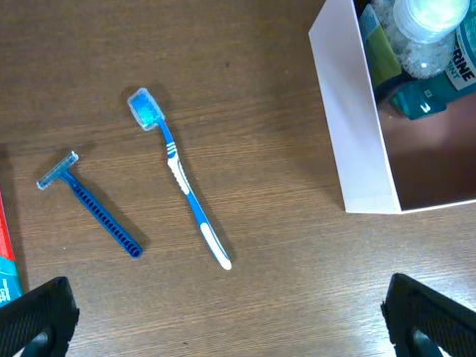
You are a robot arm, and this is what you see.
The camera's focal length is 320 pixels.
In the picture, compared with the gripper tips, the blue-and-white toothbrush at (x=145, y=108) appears higher.
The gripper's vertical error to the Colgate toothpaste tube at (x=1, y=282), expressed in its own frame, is 0.13 m down.
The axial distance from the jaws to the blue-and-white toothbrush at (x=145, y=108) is 0.23 m.
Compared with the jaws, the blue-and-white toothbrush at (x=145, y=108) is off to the left.
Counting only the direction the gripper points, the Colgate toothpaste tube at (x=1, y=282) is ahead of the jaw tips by 0.14 m.
